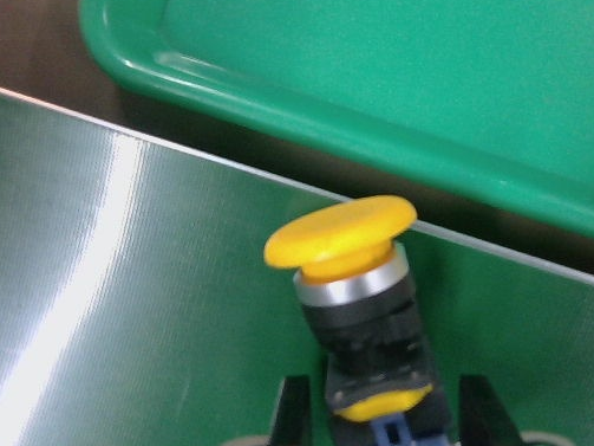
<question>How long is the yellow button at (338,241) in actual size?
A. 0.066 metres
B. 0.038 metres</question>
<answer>B</answer>
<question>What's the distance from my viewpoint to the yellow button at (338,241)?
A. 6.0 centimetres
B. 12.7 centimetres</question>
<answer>B</answer>
